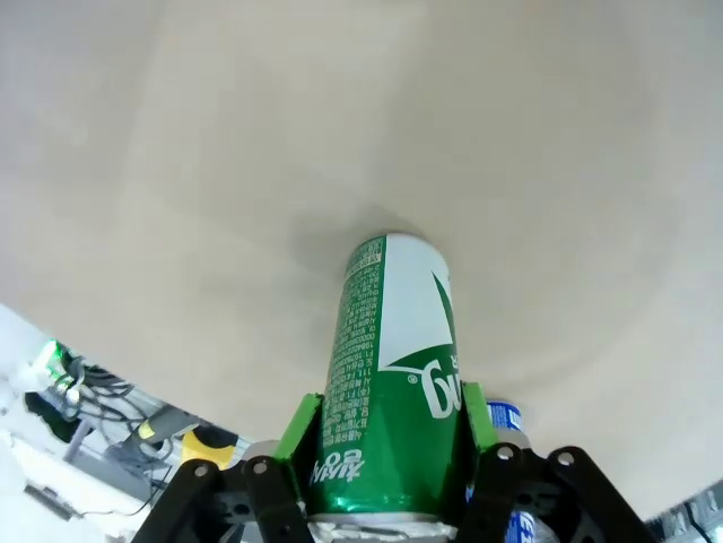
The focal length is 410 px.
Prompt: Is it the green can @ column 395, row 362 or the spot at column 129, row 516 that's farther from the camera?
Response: The spot at column 129, row 516

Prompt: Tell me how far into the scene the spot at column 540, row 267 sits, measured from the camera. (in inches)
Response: 7.4 inches

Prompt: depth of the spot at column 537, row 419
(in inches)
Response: 10.6 inches

